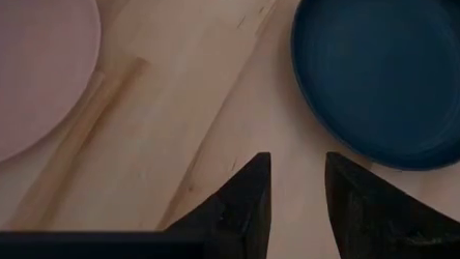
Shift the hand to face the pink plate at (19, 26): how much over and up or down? left 0.210 meters and up 0.030 meters
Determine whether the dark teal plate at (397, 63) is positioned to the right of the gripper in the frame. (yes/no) yes
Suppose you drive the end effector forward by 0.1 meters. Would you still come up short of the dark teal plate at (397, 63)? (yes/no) yes
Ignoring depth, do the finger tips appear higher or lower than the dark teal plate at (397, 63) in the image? lower
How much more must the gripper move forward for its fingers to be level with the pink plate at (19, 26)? approximately 0.172 meters
